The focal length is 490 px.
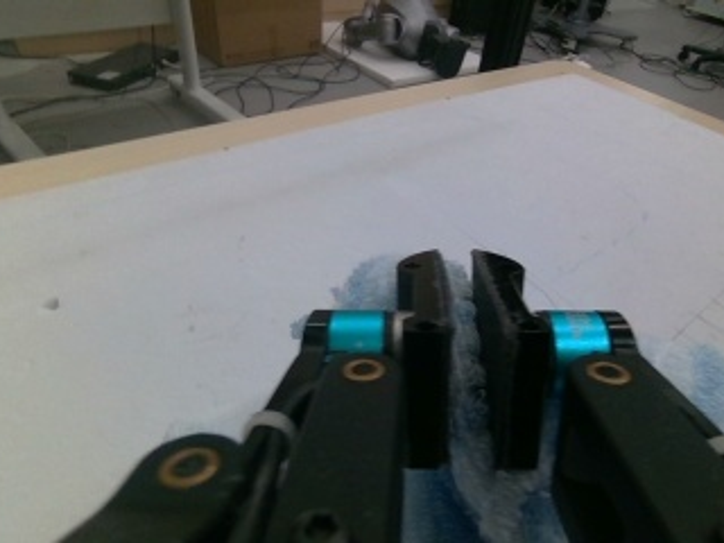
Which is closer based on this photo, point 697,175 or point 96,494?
point 96,494

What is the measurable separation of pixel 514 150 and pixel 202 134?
22.1 centimetres

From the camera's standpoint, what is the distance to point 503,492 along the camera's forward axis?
0.284ft

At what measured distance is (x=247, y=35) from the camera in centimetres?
210.9

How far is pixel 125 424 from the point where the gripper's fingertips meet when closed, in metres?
0.125

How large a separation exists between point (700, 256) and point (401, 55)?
90.36 inches

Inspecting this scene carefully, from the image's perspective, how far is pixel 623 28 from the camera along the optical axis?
10.642ft

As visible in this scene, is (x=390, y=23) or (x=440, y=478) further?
(x=390, y=23)

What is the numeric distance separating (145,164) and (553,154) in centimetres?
27.7

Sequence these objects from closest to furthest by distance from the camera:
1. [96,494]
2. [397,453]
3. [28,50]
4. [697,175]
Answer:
[397,453], [96,494], [697,175], [28,50]

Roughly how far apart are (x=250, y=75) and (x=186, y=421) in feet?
7.029

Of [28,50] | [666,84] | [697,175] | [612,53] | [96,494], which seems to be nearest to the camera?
[96,494]

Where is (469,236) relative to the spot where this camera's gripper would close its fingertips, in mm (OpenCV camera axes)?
(40, -27, 158)

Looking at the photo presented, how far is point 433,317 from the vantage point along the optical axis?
8.6cm

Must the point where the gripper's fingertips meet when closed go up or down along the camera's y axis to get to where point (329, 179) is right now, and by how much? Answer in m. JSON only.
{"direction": "up", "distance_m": 0.064}

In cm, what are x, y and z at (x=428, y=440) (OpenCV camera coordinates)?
(1.2, 2.9, 8.3)

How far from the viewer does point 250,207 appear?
277 millimetres

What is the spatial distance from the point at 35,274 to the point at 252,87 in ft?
6.373

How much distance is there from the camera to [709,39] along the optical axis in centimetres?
323.9

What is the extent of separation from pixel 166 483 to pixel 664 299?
25.6cm

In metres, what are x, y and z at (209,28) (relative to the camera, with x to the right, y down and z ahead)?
(-0.619, -0.997, 2.069)

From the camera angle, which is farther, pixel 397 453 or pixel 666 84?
pixel 666 84

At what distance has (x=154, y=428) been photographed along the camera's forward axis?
17.3 centimetres

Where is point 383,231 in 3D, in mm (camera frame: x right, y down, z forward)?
(12, -22, 268)

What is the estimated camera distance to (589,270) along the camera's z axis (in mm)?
253

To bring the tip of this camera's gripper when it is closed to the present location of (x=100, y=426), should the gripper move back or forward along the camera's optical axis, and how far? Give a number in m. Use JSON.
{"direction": "forward", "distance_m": 0.061}

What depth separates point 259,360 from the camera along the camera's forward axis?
0.197m
